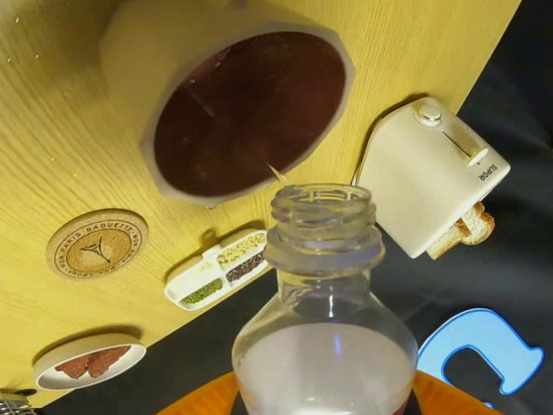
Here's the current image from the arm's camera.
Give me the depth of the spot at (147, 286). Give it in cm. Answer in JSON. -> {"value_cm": 36.0}
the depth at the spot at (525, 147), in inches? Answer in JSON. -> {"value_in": 29.4}
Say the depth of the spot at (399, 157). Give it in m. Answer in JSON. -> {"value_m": 0.369}
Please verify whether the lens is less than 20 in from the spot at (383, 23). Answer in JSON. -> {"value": true}
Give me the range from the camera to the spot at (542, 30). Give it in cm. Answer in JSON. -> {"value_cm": 53.4}
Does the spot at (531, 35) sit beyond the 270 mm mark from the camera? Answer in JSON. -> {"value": true}
